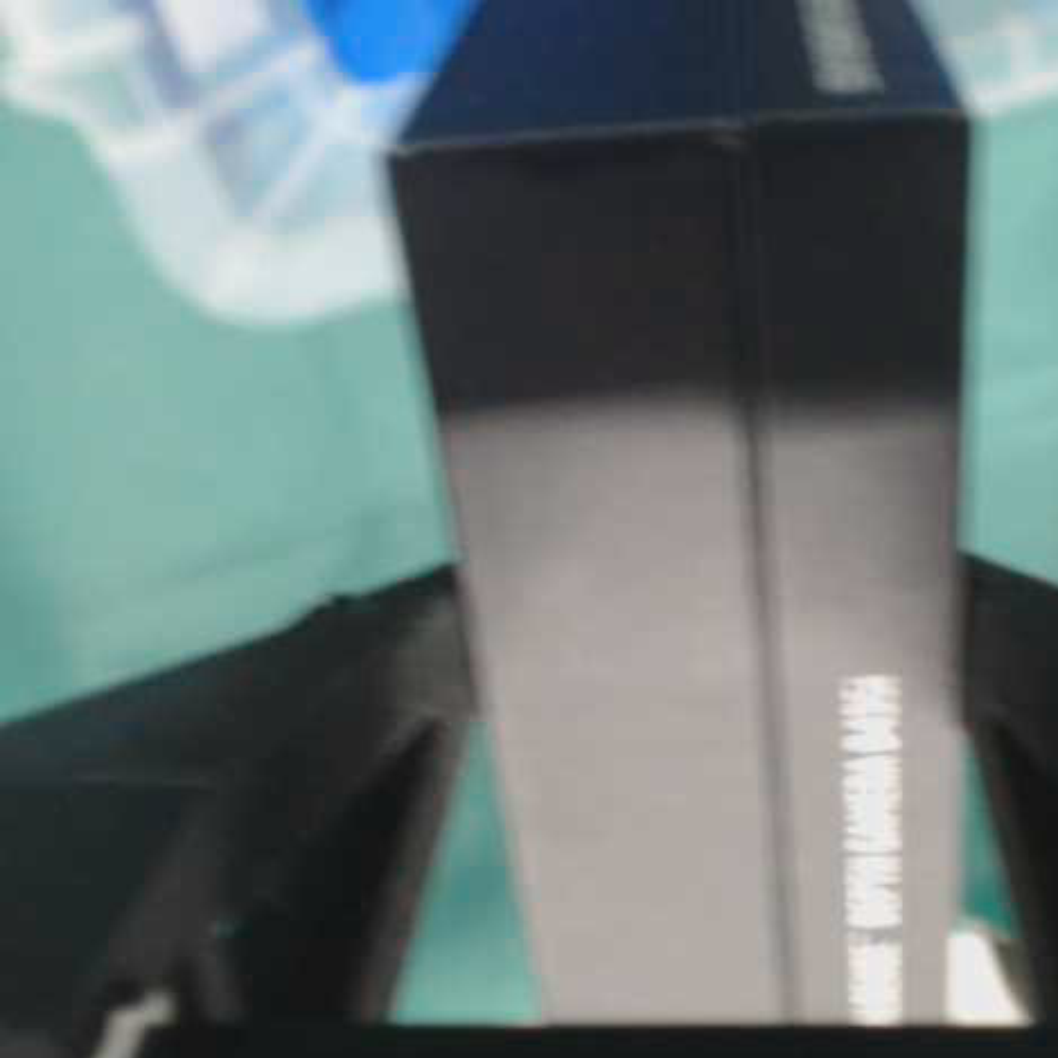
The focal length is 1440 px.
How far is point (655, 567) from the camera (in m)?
0.140
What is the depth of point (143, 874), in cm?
8.9
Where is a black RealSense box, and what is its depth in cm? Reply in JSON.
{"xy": [684, 208], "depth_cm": 11.8}
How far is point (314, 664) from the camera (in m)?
0.120
